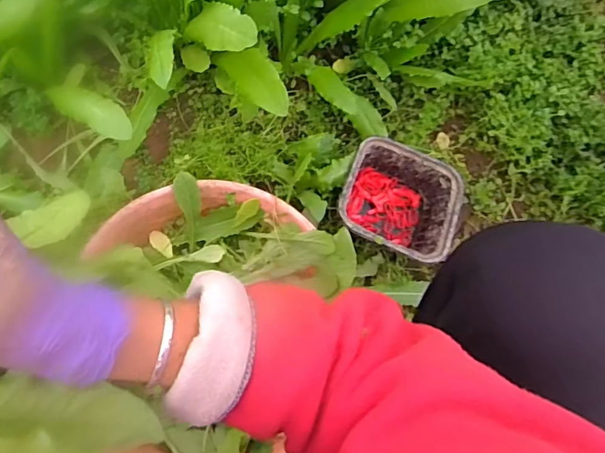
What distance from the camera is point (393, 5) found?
739 millimetres

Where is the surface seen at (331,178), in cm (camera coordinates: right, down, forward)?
(3.9, -7.9, 75.1)

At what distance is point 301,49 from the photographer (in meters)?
0.778

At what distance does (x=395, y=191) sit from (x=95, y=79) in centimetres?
54.2

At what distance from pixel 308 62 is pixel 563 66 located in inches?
17.21

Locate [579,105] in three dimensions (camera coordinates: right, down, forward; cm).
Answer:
(44.9, -21.1, 86.9)

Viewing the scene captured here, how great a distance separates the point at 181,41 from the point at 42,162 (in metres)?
0.311

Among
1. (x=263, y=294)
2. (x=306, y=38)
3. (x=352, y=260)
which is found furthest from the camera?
(x=306, y=38)

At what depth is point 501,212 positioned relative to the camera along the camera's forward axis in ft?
2.852

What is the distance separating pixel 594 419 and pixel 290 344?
0.700 ft

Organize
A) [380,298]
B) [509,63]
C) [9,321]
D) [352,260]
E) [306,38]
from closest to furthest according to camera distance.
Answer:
[9,321] → [380,298] → [352,260] → [306,38] → [509,63]

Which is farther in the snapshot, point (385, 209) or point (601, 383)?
point (385, 209)

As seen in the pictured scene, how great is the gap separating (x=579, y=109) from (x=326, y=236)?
518 mm

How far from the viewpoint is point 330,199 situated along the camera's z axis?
77.5 cm

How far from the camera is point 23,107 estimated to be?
0.645 m

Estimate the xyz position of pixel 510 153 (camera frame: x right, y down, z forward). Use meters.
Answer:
(0.332, -0.130, 0.851)

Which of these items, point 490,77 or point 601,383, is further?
point 490,77

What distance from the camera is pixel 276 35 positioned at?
2.503 feet

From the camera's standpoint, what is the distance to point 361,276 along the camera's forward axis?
807 millimetres

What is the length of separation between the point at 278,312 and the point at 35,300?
147mm

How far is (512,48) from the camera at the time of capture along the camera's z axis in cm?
84.2

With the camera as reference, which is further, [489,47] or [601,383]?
[489,47]

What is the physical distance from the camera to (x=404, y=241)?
2.662 feet
